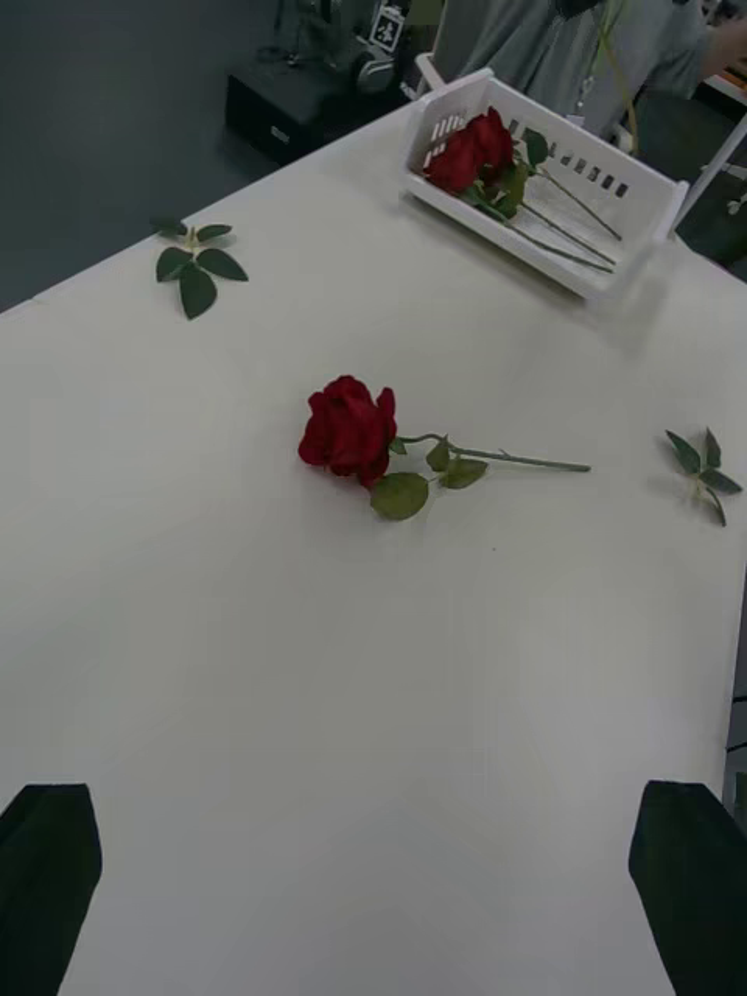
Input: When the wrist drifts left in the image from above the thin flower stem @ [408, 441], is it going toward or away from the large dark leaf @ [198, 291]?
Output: Toward.
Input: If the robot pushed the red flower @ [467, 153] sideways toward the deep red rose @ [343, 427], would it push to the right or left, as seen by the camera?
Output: Left.
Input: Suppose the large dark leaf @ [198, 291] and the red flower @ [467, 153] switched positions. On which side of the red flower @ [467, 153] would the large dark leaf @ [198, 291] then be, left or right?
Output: Right.
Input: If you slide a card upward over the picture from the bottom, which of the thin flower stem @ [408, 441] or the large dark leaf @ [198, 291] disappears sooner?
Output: The thin flower stem.
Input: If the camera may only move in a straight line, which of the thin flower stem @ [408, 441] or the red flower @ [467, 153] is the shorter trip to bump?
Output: The thin flower stem.
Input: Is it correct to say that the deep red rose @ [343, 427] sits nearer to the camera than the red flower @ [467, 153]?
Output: Yes.
